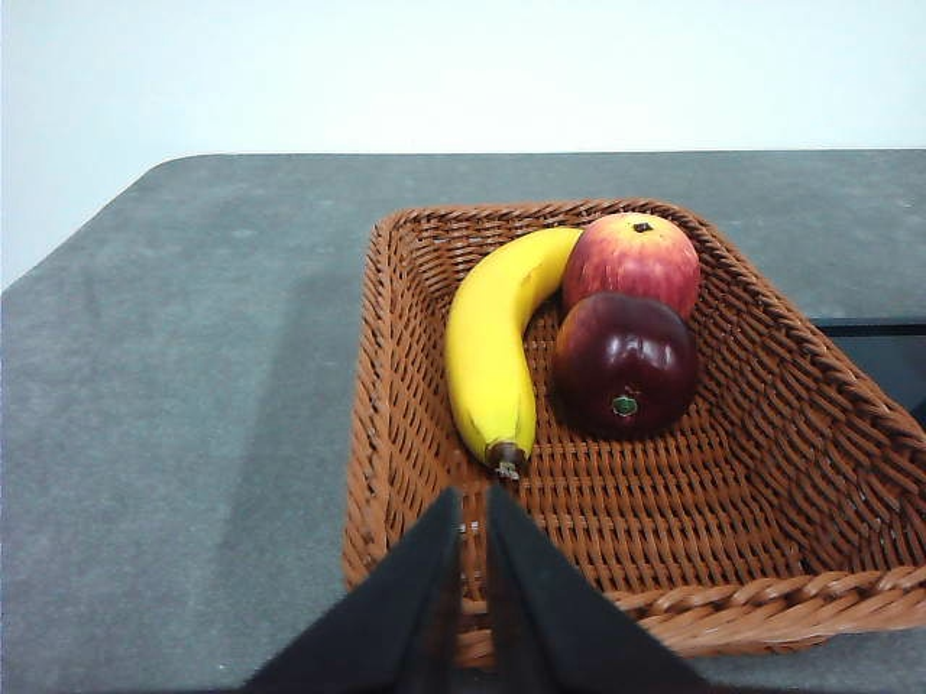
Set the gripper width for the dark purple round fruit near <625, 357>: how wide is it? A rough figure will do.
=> 0.06 meters
